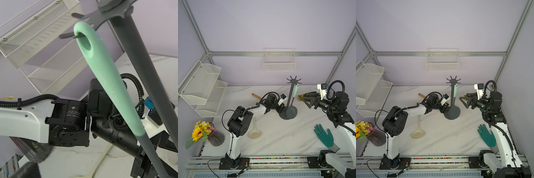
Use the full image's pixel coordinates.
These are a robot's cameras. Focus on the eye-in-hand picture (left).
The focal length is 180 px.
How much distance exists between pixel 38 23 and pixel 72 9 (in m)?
0.167

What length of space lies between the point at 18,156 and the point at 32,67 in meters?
0.375

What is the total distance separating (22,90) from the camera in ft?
2.695

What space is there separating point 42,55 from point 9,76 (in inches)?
5.93

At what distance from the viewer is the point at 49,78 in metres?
0.820

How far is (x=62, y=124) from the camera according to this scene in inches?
13.06

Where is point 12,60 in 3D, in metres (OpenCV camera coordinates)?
(-0.252, -0.093, 0.644)

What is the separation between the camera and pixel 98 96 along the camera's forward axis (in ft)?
1.015

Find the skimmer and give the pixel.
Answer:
[110,85]

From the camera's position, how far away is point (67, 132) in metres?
0.334

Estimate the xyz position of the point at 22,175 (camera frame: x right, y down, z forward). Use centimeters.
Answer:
(-3.0, 3.7, 9.4)

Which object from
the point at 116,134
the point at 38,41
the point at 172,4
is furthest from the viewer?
the point at 38,41

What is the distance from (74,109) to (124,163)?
25.7 cm

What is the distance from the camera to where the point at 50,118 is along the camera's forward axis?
1.117 ft

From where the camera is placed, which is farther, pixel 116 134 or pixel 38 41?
pixel 38 41

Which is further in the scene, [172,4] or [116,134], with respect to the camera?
[172,4]

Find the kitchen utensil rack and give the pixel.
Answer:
[143, 57]

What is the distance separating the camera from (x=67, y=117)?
342 mm

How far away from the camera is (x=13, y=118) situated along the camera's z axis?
1.107 ft
